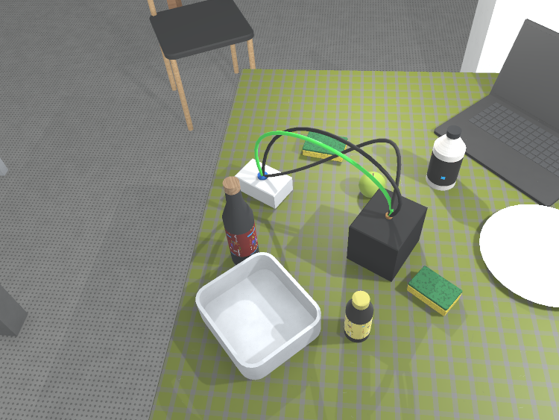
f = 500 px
Q1. How far away does the bin @ column 259, row 314 sit from the point where this was shot? Use m.
A1. 0.971 metres

Q2. How far does the sponge @ column 434, row 290 lie from the point of view of this shot? Use m.
A2. 0.952 metres

Q3. Compute the norm of the vector from the plate @ column 536, row 254 to the surface at column 251, row 226. Use m.
A3. 0.589 metres

Q4. Distance, the sponge @ column 434, row 290 to the bin @ column 259, row 314? Use m.
A4. 0.342 metres

Q5. When you look at this photo, can you tell me which of the two, the surface at column 361, row 110 or the plate @ column 536, row 254, is positioned farther away from the camera that took it?
A5. the surface at column 361, row 110

Q6. The surface at column 533, row 282 is how far from the camera? Use m.
A6. 0.976 metres

